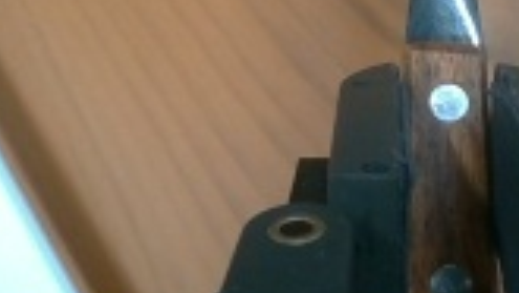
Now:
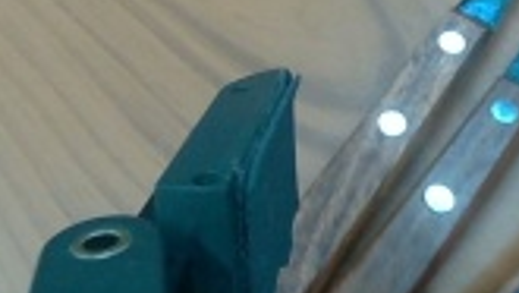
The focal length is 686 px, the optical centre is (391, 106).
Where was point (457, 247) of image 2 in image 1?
out of view
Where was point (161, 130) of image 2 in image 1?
[315, 66]
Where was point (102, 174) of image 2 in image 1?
[258, 108]
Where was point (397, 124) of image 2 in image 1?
out of view
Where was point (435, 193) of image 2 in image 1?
out of view
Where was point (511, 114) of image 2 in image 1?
out of view
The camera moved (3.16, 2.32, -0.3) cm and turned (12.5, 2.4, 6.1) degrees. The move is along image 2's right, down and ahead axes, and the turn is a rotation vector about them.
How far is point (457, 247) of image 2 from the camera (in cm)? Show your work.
Match in image 1: out of view, so can't triangulate
Depth ≈ 15.0 cm
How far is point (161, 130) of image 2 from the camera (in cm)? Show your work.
Match in image 1: (315, 66)
Lens distortion: small
Corrected for the turn = (315, 66) rotated by (-12.5, -2.4, -6.1) degrees = (289, 227)
Disparity in x = 289 − 161 = 128 px
Pixels from centre = 289 − 391 = -102 px
Depth = (focal length × move right − pixels from centre × move ahead) ÷ disparity = (686 × 3.16 − (-102) × (-0.3)) ÷ 128 = (2167.76 − 30.6) ÷ 128 = 2137.16 ÷ 128 = 16.7 cm
